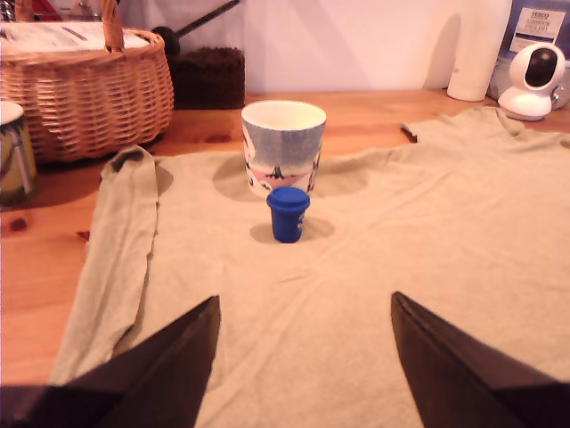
1. Camera-to-tan cloth located at 356,268 range?
(A) 1.369 meters (B) 0.658 meters (C) 0.316 meters
C
2. Which is the far one, the wicker basket located at 85,94 or the wooden counter located at 36,259?
(A) the wicker basket (B) the wooden counter
A
3. Measure how far pixel 222,111 and the yellow-green patterned mug located at 13,156 are from each other.
(A) 0.328 meters (B) 0.156 meters
A
4. Is the gap between the camera and the coffee cup located at 284,148 smaller than 0.23 meters?
(A) Yes (B) No
B
5. Which object has the greater depth, pixel 79,136 or the dark blue coffee capsule located at 287,214?
(A) the dark blue coffee capsule located at 287,214 (B) pixel 79,136
B
6. What depth does the camera see pixel 100,383 at?
(A) 0.039 meters (B) 0.020 meters (C) 0.078 meters
C
